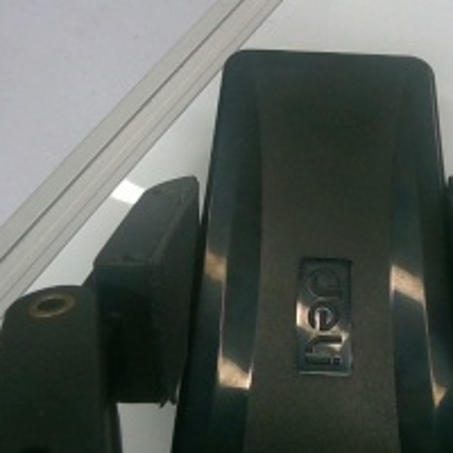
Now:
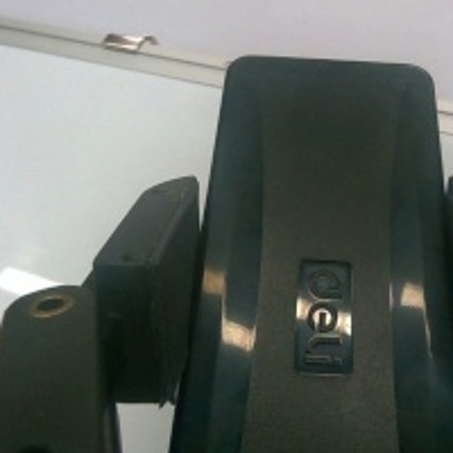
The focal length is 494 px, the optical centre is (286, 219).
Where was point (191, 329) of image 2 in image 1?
on the gripper
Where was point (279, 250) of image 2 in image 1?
moved
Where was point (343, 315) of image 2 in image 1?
moved
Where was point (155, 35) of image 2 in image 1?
out of view
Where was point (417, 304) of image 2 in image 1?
moved
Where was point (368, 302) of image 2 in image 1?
moved
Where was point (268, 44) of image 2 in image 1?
out of view
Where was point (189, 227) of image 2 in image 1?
on the gripper
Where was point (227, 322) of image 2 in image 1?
moved
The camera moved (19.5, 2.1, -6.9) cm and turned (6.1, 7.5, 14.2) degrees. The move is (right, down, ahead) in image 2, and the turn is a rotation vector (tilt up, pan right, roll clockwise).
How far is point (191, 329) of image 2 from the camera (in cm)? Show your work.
Same point in image 1: it moves with the camera, so can't triangulate
Depth by eye ≈ 8.1 cm
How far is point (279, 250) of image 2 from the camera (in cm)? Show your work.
Same point in image 1: it moved, so can't triangulate
Depth by eye ≈ 8.5 cm
